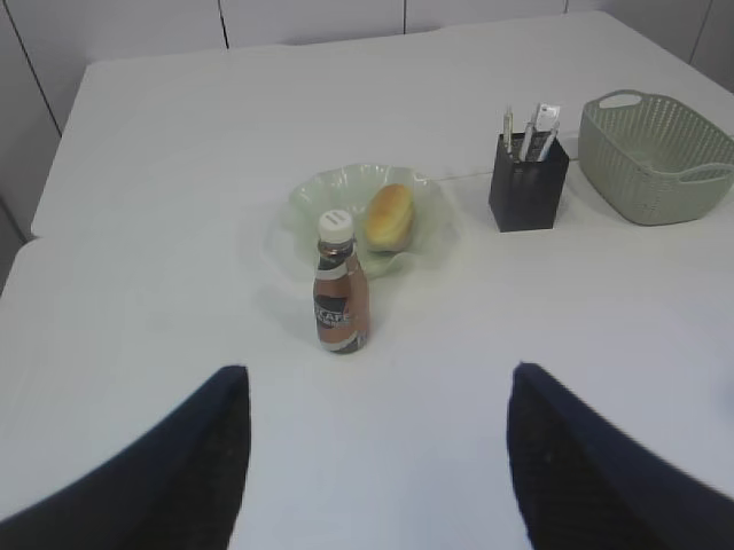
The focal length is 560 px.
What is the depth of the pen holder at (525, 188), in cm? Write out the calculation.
True size ≈ 12.5 cm
Opposite edges: (520, 229), (536, 134)
Apparent size = √((536 - 520)² + (229 - 134)²) = 96 px
Depth = focal length × true size / apparent size = 560 × 12.5 / 96 = 72.9 cm
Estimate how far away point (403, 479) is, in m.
0.507
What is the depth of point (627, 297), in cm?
66.3
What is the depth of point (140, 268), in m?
0.725
